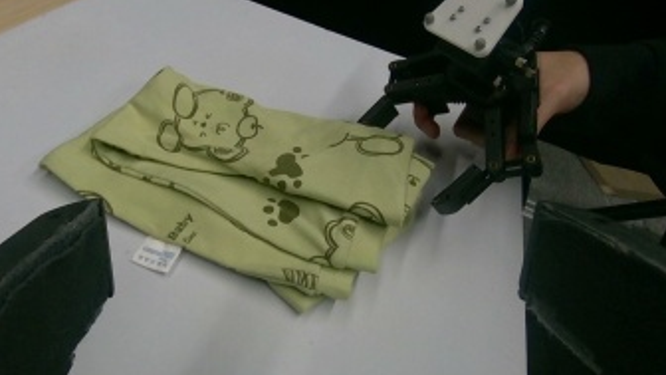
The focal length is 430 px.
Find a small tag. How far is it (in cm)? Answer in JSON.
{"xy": [155, 254], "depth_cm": 27.0}
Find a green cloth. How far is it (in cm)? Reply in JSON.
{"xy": [276, 189], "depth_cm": 31.5}
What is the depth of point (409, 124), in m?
0.429
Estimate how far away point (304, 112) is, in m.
0.411
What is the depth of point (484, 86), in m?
0.309
